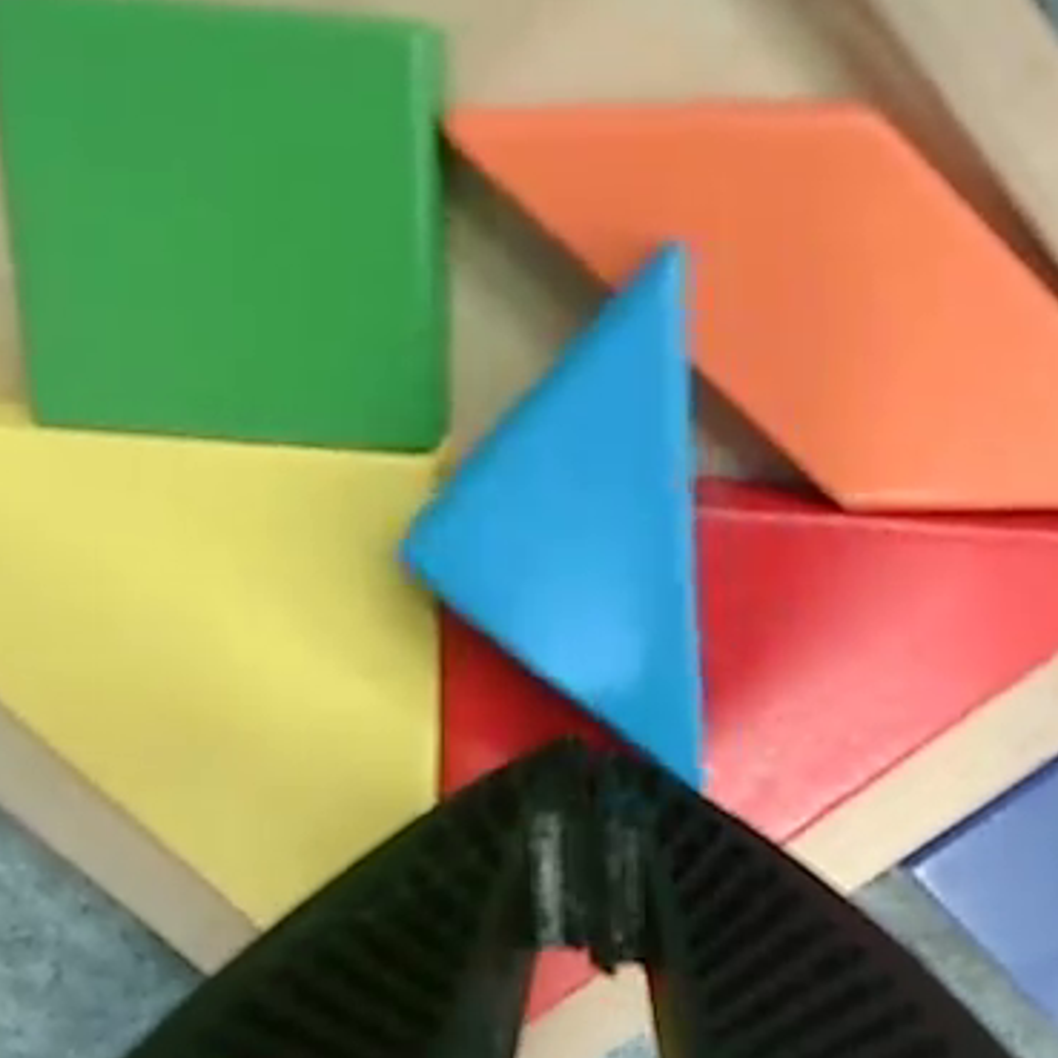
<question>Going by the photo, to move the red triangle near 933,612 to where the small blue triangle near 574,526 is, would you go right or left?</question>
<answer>Left</answer>
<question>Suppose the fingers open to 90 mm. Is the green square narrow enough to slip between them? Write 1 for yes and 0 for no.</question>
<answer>1</answer>
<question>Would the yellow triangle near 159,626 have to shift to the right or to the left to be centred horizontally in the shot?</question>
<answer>Right</answer>
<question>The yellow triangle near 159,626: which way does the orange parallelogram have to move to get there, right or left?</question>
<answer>Left</answer>
